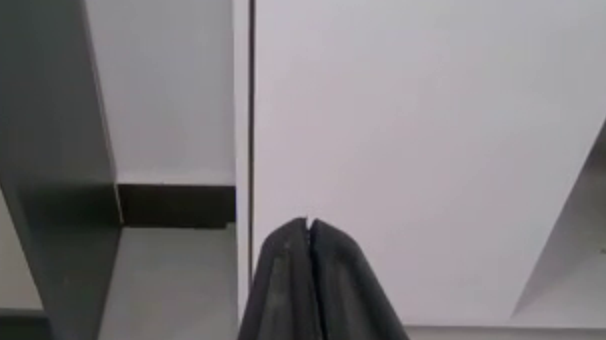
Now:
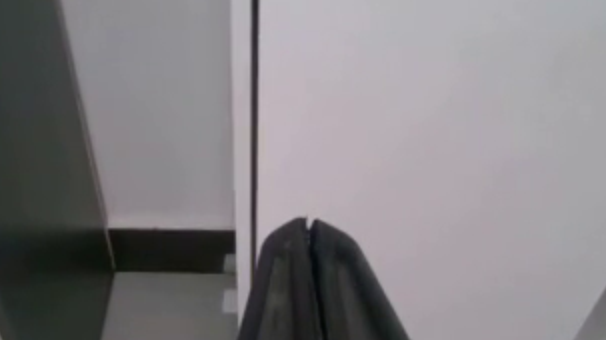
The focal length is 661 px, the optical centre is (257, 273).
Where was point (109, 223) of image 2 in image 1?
[118, 178]
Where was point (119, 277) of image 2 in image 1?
[126, 231]
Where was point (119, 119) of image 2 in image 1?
[128, 76]
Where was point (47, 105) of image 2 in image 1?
[65, 55]
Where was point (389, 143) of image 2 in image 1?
[363, 61]
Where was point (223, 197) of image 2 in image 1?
[223, 153]
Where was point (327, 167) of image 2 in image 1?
[311, 84]
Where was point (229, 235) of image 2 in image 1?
[229, 191]
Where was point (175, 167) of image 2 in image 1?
[179, 123]
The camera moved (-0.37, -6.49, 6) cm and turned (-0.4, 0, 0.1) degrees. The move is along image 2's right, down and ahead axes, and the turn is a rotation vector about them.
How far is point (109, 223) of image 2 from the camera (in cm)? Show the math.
Same point in image 1: (118, 178)
Lens distortion: small
With the camera's turn undone = (118, 178) rotated by (0.4, 0, -0.1) degrees = (118, 174)
Shift in y = 174 - 223 = -49 px
Pixels from centre = 174 - 273 = -99 px
Depth = (focal length × move down - pixels from centre × move ahead) / shift = (661 × (-6.49) - (-99) × 6) / (-49) = (-4289.89 - (-594)) / (-49) = -3695.89 / (-49) = 75.4 cm
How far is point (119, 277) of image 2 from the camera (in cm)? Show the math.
Same point in image 1: (126, 231)
Lens distortion: small
With the camera's turn undone = (126, 231) rotated by (0.4, 0, -0.1) degrees = (126, 227)
Shift in y = 227 - 277 = -50 px
Pixels from centre = 227 - 273 = -46 px
Depth = (focal length × move down - pixels from centre × move ahead) / shift = (661 × (-6.49) - (-46) × 6) / (-50) = (-4289.89 - (-276)) / (-50) = -4013.89 / (-50) = 80.3 cm
